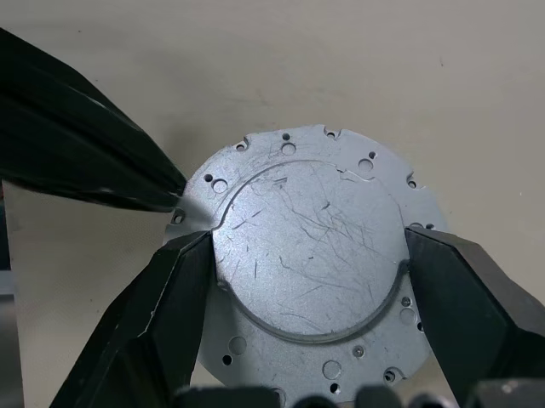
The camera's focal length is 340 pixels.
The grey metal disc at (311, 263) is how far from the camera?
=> 9.3 centimeters
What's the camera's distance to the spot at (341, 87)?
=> 15.0 centimeters
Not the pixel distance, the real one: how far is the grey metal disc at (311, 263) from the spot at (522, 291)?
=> 4.7 centimeters
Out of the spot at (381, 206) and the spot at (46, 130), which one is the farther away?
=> The spot at (381, 206)
